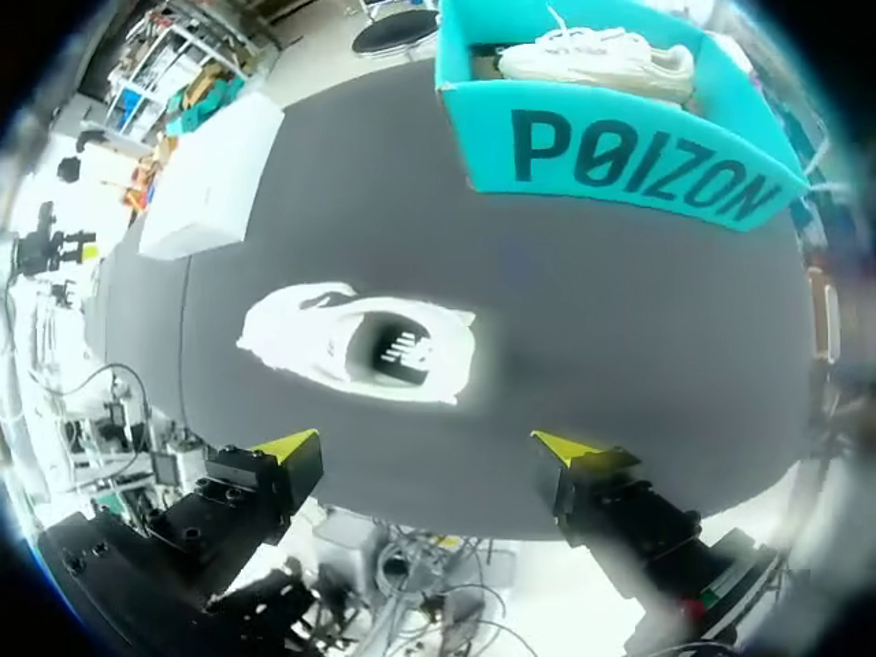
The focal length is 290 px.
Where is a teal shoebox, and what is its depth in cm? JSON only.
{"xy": [597, 147], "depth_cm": 17.3}
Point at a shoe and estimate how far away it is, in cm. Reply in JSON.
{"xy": [381, 348], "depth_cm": 27.3}
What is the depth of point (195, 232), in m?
0.34
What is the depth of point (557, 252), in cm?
26.8
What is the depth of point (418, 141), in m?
0.32
